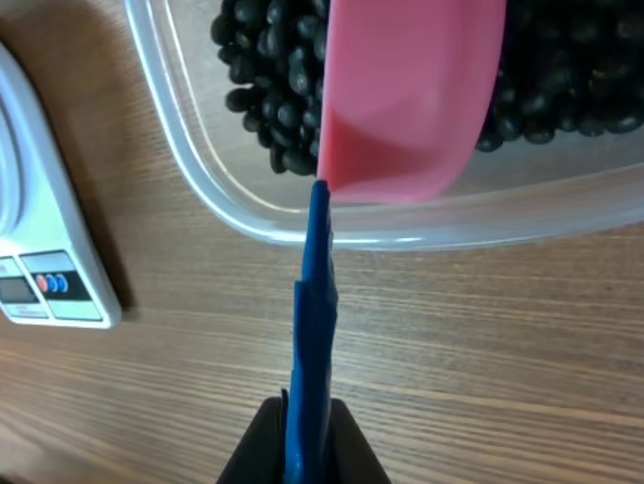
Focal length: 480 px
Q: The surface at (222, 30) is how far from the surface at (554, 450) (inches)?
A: ~8.2 in
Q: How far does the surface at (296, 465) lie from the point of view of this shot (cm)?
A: Maybe 6.8 cm.
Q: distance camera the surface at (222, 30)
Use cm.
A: Maybe 15.3 cm.
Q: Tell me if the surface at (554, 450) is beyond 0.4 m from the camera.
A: no
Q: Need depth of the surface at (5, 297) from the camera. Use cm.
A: The camera is 37.9 cm from the surface at (5, 297).
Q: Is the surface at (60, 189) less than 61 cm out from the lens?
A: yes
